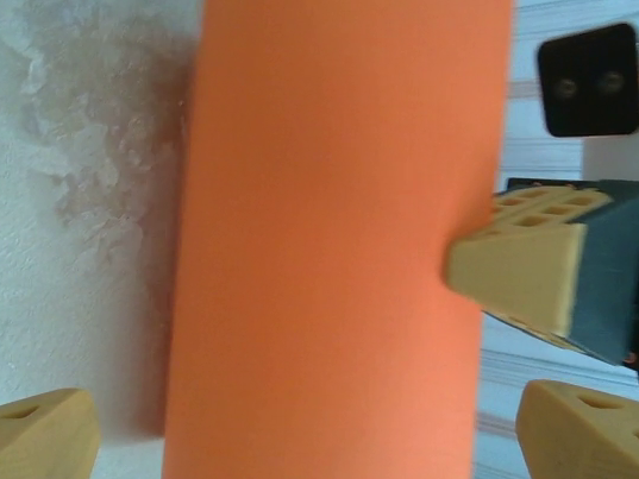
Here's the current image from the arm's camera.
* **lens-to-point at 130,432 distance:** 7.8 inches
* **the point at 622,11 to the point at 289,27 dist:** 27.1 inches
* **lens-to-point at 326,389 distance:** 5.7 inches
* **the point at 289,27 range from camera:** 5.4 inches
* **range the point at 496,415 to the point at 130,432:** 27.3 inches
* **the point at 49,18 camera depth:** 6.0 inches
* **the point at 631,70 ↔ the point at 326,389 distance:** 6.3 inches
